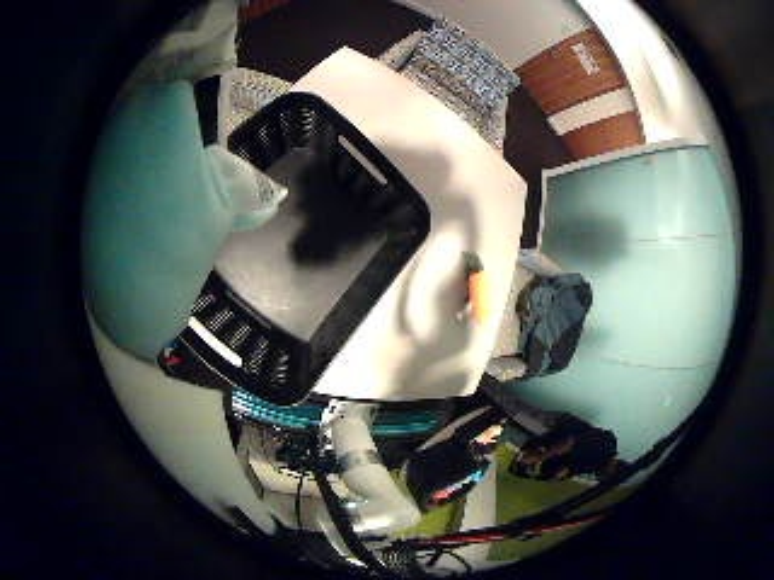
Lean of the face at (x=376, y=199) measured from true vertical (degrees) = 8
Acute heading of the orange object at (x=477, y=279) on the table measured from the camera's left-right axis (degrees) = 87
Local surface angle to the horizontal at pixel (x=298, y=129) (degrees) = 89
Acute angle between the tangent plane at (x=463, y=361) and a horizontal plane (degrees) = 0
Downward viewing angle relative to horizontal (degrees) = 68
